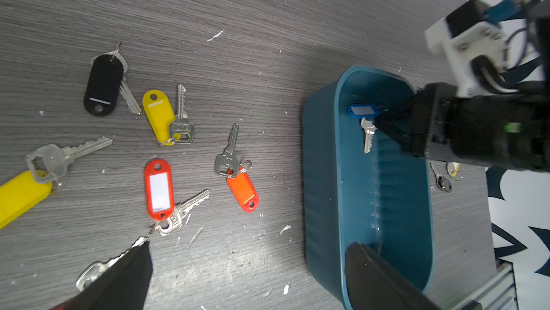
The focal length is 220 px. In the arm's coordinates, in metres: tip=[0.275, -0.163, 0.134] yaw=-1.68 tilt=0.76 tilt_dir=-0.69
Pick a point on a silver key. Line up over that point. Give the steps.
Silver key: at (57, 157)
Spot straight below the gripper: (183, 212)
Error right in the image ≈ -0.095 m
Error up in the image ≈ 0.046 m
Image right, in the arm's axes = (cos(yaw), sin(yaw)) = (cos(-1.68), sin(-1.68)) = (-0.109, -0.994)
Image up, in the arm's axes = (-sin(yaw), cos(yaw)) = (0.994, -0.109)
Move = error right * image right + error up * image up = -0.095 * (-0.109, -0.994) + 0.046 * (0.994, -0.109) = (0.056, 0.089) m
New position = tip + move = (0.275, -0.163) + (0.056, 0.089) = (0.331, -0.074) m
Length of the move = sqrt(0.056^2 + 0.089^2) = 0.105 m
Lined up to begin with (within 0.02 m)? 0.105 >= 0.02, so no
